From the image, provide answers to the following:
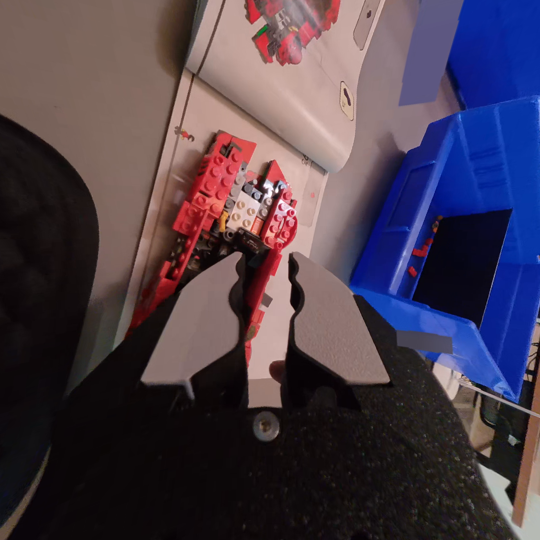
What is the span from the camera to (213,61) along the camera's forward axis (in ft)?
0.40

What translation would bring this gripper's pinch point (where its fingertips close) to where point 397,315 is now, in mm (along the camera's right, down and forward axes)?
(125, 53, 76)

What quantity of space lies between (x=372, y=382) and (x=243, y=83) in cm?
16.2

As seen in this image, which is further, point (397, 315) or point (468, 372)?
point (468, 372)

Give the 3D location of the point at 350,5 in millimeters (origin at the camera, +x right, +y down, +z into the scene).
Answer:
(63, -208, 178)

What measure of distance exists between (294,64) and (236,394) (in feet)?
0.64

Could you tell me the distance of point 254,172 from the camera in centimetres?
16.0

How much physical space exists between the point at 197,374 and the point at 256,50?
16.6 centimetres

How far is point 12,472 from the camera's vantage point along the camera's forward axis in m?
0.09

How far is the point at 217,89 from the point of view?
0.13 metres

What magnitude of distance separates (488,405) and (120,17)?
8.648 feet

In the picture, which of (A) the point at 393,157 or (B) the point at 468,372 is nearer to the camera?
(A) the point at 393,157

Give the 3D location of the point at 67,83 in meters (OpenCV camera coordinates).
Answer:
(-0.092, -0.085, 0.103)

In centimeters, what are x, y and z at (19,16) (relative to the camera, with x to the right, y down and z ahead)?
(-10.3, -10.4, 9.3)

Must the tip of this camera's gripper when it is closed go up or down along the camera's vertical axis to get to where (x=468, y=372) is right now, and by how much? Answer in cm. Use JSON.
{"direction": "down", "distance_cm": 14.1}

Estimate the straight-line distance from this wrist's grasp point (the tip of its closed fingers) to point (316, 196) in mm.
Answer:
86

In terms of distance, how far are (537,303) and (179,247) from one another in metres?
0.48

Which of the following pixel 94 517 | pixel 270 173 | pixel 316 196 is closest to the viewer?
pixel 94 517

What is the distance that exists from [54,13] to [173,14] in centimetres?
5.6

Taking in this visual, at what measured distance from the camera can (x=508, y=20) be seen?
0.24 metres

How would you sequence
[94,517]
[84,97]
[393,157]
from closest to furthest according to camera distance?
[94,517] → [84,97] → [393,157]

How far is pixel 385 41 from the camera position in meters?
0.23

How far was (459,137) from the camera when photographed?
23.7 centimetres

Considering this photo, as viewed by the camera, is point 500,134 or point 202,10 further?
point 500,134

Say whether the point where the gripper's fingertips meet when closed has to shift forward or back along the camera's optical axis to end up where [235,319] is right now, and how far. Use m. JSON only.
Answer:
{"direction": "back", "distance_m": 0.062}

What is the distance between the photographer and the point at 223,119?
14.3cm

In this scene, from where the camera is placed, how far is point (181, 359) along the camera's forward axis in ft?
0.22
